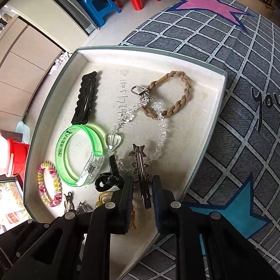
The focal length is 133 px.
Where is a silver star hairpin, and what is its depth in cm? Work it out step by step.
Pixel: (140, 163)
Opposite edges: (135, 144), (147, 208)
Size in pixels = sqrt((147 - 135)^2 + (208 - 144)^2) = 65 px
Physical size ≈ 6.6 cm
Depth = focal length * physical size / size in pixels = 133 * 6.6 / 65 = 13.5 cm
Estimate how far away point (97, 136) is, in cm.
14.4
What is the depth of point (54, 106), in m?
0.17
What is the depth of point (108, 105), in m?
0.15
